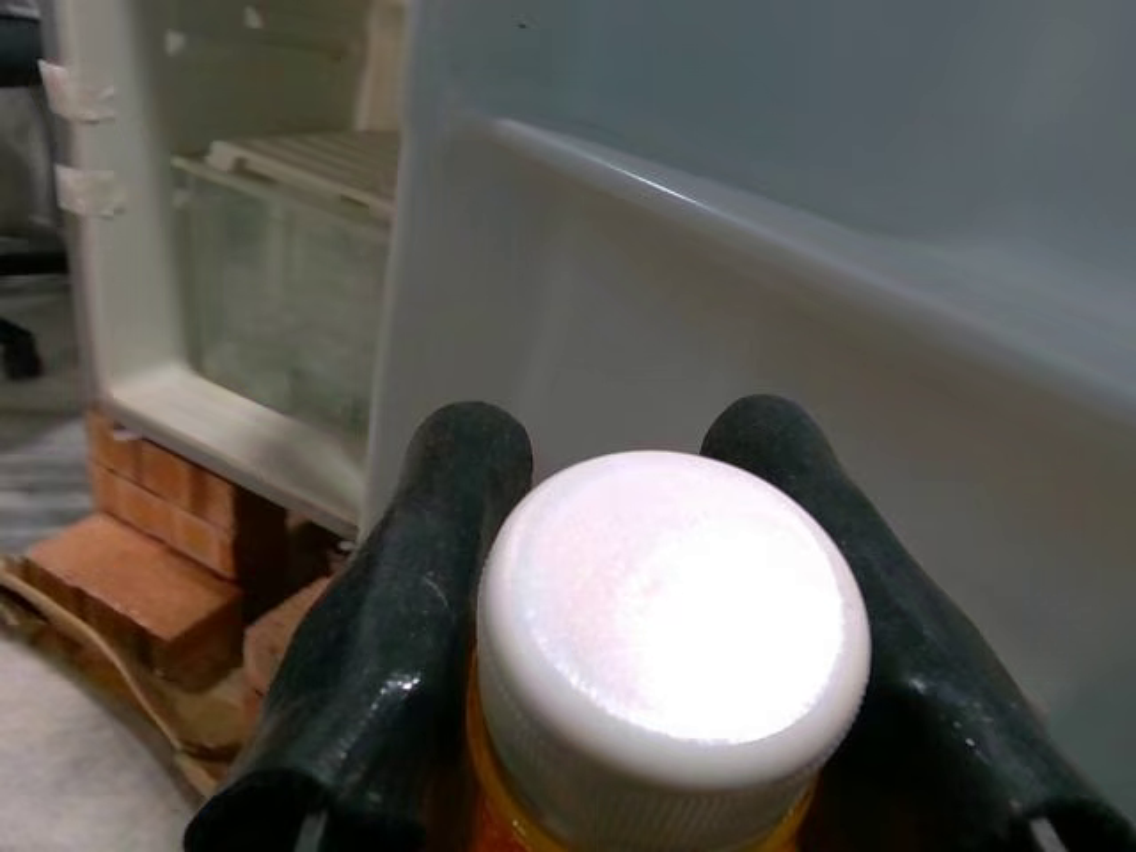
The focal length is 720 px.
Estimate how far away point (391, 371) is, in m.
0.348
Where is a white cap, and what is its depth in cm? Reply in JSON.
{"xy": [671, 622], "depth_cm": 5.6}
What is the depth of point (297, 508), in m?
0.645
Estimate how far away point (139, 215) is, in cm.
65.0
